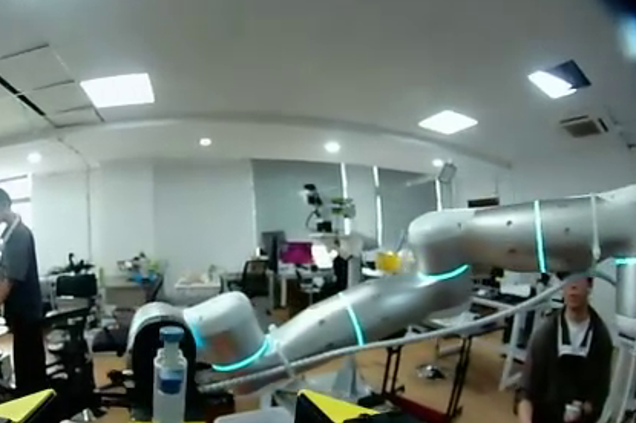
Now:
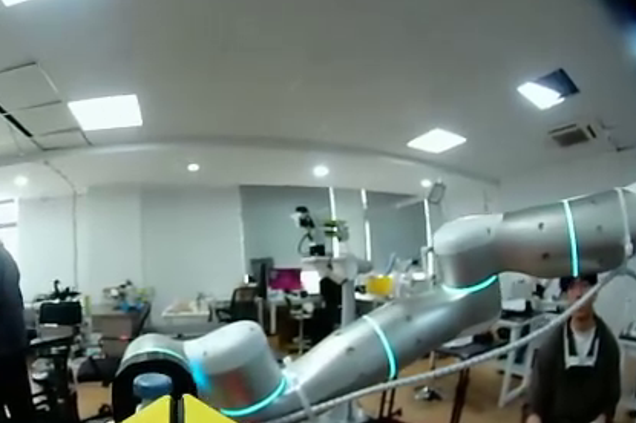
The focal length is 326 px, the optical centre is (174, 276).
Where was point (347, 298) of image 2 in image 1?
[353, 273]
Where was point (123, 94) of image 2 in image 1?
[135, 73]
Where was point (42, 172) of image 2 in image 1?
[55, 148]
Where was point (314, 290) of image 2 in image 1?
[326, 264]
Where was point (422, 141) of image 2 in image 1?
[432, 122]
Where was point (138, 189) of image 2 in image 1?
[150, 163]
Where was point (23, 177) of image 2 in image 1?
[37, 153]
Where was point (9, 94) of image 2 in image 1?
[22, 75]
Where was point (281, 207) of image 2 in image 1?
[293, 181]
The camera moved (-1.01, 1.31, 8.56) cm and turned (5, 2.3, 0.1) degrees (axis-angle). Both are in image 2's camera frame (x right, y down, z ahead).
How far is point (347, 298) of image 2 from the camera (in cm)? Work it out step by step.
Match in image 1: (353, 273)
Lens distortion: too large to triangulate
Depth by eye ≈ 194.8 cm
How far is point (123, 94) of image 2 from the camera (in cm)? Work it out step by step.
Match in image 1: (135, 73)
Lens distortion: too large to triangulate
Depth by eye ≈ 234.2 cm
